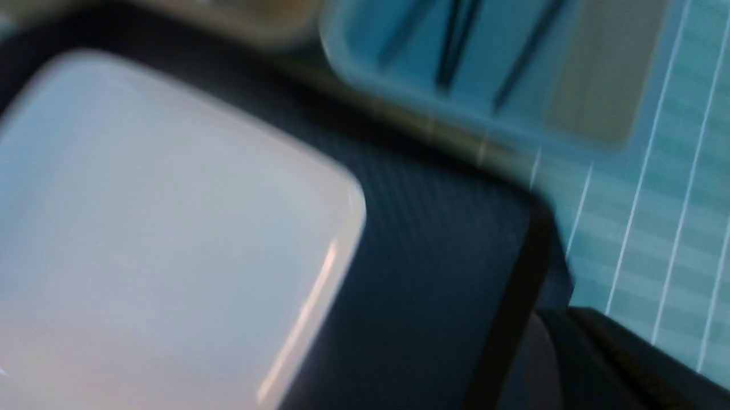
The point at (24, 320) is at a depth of 31.0 cm.
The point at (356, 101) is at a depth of 36.3 cm.
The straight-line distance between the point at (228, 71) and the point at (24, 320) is 19.8 cm.
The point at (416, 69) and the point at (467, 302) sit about 17.0 cm from each other.
